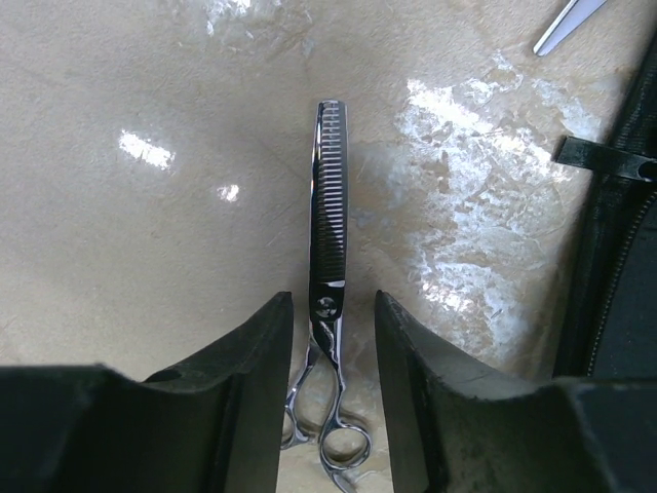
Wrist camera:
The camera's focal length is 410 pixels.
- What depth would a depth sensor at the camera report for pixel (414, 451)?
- 75mm
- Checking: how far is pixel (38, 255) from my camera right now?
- 153mm
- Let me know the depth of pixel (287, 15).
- 121mm
